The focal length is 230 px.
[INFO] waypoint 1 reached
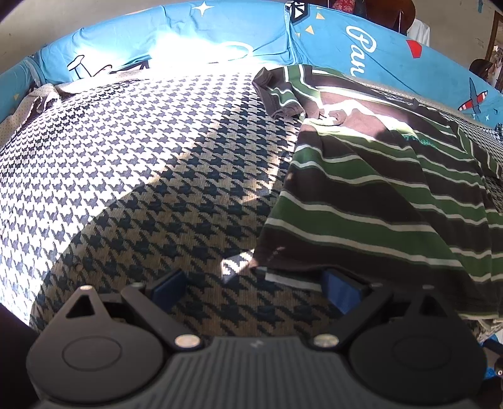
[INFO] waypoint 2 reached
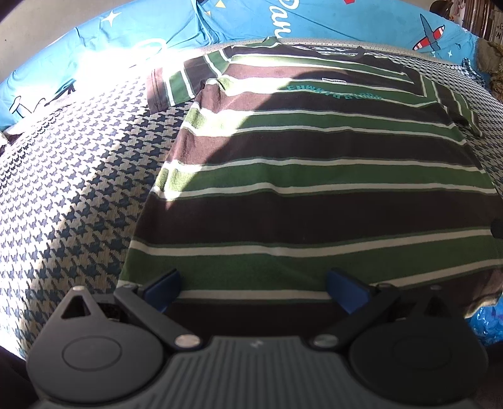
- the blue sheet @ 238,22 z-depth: 36 centimeters
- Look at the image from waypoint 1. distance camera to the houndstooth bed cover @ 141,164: 23 centimeters
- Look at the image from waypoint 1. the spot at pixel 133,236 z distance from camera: 17 centimeters
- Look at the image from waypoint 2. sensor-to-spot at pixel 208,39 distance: 38 centimeters
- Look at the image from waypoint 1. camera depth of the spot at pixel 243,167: 24 centimeters
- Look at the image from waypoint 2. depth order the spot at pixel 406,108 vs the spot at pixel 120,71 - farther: the spot at pixel 120,71
